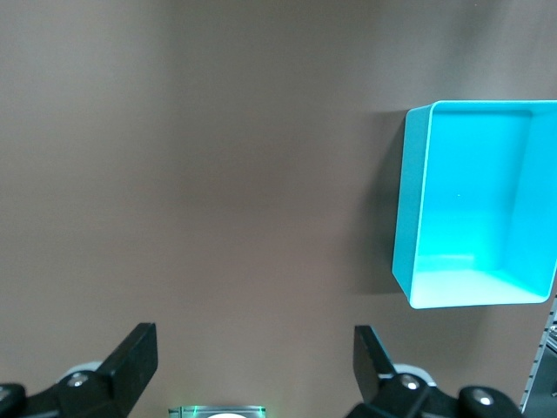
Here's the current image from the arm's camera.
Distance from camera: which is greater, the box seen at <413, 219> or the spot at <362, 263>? The spot at <362, 263>
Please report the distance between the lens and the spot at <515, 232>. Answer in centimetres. 61.5 cm
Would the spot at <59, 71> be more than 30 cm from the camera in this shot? Yes
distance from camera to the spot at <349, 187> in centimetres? 58.1 cm
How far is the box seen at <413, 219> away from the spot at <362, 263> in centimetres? 14.5 cm
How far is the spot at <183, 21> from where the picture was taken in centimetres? 49.2 cm
